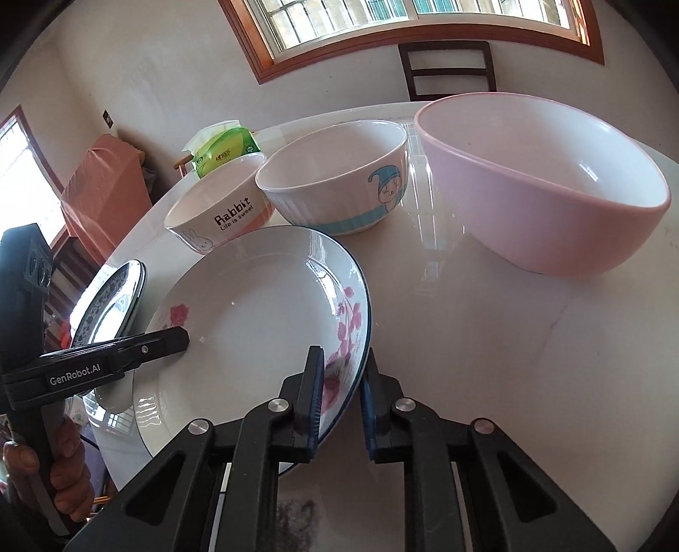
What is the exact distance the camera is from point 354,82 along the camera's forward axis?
82.5 centimetres

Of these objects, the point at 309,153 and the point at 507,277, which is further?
the point at 309,153

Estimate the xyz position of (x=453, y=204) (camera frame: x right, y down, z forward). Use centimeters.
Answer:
(5.6, -4.1, 11.5)

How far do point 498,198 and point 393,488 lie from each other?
0.122 metres

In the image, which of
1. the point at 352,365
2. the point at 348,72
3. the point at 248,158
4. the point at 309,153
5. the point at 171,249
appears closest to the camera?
the point at 352,365

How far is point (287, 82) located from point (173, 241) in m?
1.051

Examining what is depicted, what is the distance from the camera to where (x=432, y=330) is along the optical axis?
5.02 inches

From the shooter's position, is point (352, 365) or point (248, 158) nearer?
point (352, 365)

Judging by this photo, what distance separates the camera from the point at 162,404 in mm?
130

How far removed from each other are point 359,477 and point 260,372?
8.1cm

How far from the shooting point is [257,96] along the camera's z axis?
3.290 ft

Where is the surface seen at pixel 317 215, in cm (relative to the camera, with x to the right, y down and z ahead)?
(-1.3, -4.4, 15.4)

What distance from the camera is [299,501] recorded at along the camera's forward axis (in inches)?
3.61

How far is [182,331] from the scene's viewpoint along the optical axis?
162 millimetres

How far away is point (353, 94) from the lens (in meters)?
0.879

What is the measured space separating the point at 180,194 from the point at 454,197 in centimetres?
58.1

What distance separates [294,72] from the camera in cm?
85.4

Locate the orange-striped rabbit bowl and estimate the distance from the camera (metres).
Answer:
(220, 212), 0.175 metres
